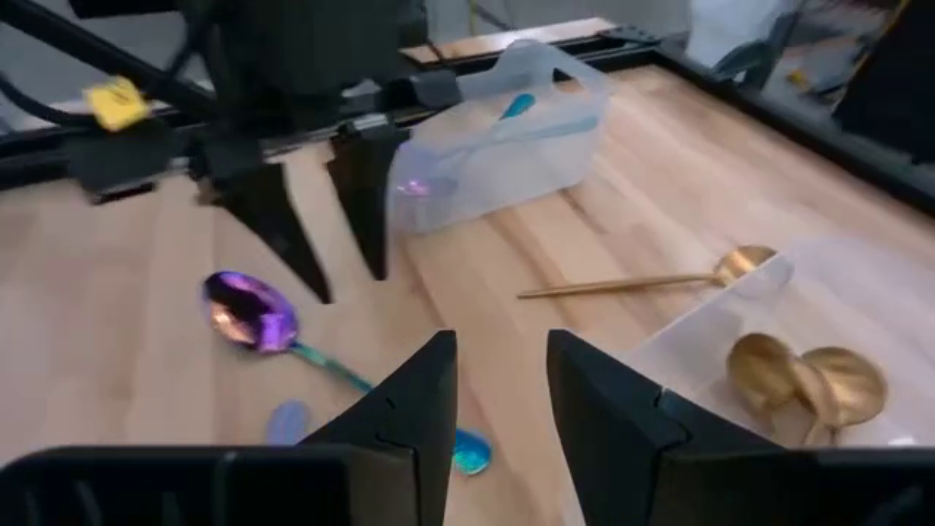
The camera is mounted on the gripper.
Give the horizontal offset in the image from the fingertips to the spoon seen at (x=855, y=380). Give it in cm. From here, 18.9 centimeters to the right.
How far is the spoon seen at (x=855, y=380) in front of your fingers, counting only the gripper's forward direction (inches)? About 4.3 inches.
